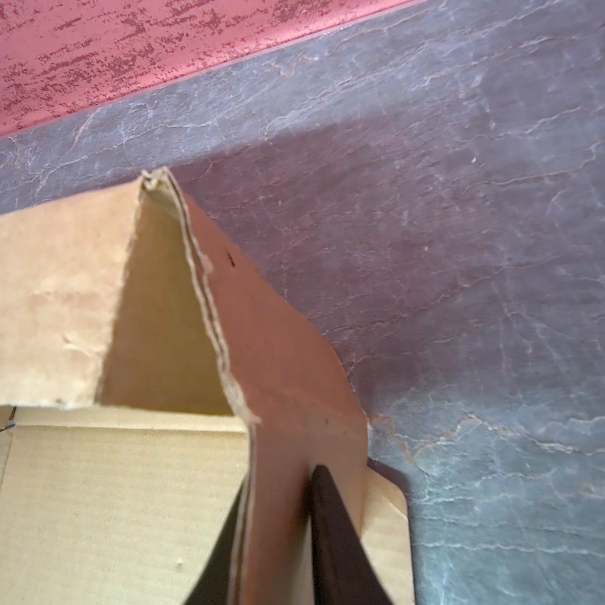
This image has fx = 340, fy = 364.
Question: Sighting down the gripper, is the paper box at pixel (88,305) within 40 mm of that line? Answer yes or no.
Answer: no

